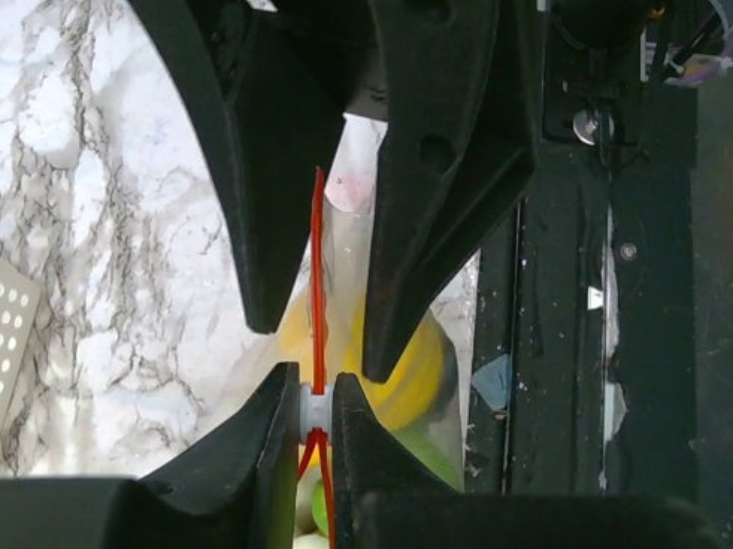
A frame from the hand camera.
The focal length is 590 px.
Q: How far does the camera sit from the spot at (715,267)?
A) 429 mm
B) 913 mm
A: A)
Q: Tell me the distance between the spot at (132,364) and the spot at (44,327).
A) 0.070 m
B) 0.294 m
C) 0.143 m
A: A)
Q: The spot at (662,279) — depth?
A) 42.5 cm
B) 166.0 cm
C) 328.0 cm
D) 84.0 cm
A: A)
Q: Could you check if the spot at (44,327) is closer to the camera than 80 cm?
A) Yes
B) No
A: A)
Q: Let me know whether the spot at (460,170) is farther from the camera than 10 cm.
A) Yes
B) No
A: A)
